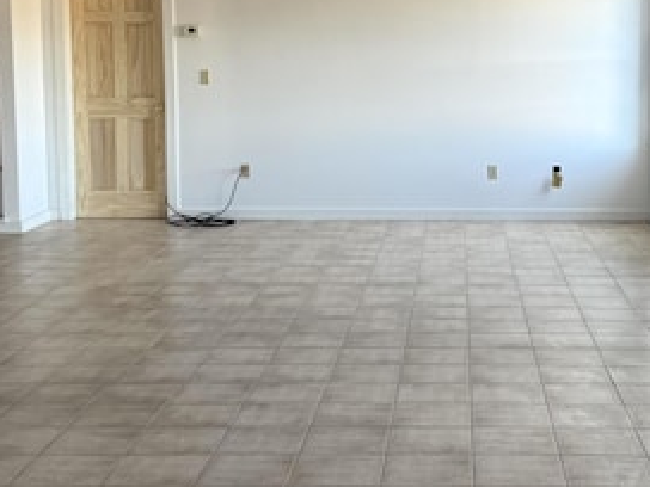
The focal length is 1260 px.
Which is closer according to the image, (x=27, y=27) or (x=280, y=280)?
(x=280, y=280)

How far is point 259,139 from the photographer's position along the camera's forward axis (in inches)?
390

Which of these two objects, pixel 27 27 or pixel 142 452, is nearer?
pixel 142 452

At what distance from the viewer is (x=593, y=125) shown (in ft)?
31.4

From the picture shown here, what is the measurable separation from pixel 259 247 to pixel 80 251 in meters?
1.16

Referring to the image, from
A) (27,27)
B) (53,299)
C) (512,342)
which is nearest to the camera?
(512,342)

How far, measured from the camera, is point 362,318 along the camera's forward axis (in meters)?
6.25

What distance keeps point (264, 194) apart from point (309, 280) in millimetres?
2717

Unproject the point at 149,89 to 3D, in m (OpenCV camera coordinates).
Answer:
(-1.36, -1.20, 10.02)

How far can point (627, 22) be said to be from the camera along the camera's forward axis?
9.38 meters

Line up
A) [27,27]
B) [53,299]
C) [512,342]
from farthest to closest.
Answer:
1. [27,27]
2. [53,299]
3. [512,342]

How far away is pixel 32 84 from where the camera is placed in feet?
31.5

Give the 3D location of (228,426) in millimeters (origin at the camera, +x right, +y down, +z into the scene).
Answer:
(-336, 645, 4514)

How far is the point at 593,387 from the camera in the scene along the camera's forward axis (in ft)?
15.9

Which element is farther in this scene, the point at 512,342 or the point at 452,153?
the point at 452,153

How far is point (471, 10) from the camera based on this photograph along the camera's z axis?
9588 mm

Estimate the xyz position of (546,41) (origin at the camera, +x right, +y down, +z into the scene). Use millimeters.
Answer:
(1694, -1553, 9524)

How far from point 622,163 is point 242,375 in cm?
521

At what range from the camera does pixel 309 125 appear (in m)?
9.88

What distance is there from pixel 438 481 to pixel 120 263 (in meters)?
4.52

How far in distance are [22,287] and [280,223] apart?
2.85 meters

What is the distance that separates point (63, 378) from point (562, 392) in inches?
79.1

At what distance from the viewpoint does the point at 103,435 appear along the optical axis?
4440 mm
